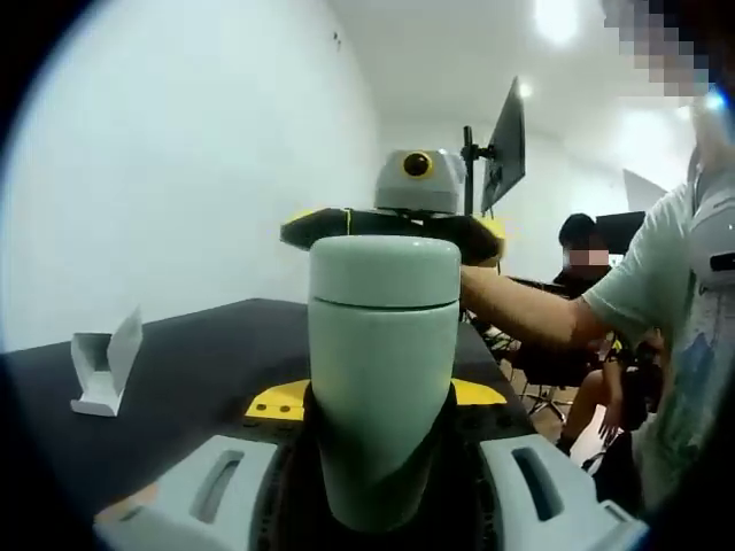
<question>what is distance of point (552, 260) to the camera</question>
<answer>Roughly 197.3 cm.</answer>
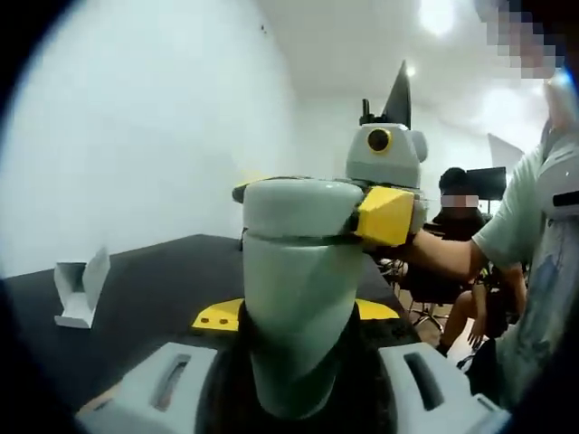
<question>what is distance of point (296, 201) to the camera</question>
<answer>Roughly 7.0 cm.</answer>
